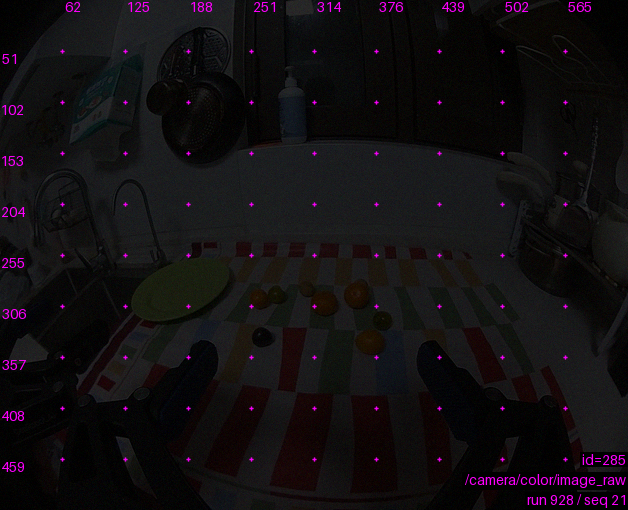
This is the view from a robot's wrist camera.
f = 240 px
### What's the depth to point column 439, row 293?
16.1in.

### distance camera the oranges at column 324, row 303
14.3in.

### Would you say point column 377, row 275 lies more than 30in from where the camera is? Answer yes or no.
No.

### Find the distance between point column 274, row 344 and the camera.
12.7in.

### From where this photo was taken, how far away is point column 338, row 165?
19.1in.

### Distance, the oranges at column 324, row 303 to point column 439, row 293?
8.7in.

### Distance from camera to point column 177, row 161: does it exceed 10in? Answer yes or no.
Yes.

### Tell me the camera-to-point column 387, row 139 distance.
19.8in.

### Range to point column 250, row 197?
21.1in.

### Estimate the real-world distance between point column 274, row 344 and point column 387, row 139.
20.0in.

